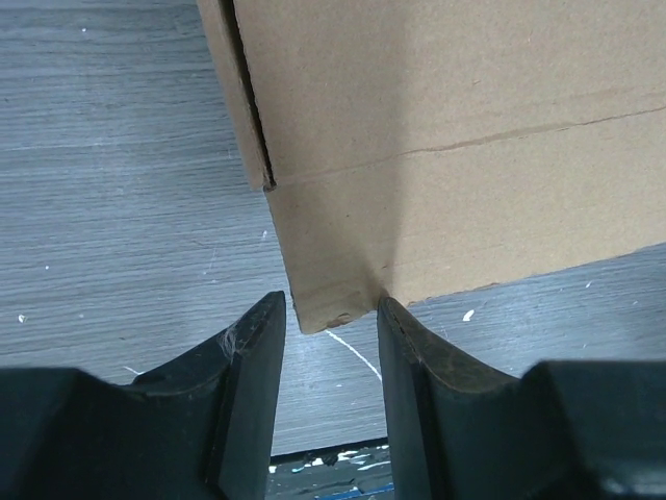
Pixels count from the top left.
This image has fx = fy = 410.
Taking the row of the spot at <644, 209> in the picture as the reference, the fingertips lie below it.
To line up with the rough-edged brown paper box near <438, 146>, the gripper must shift right.
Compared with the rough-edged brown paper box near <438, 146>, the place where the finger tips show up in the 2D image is lower.
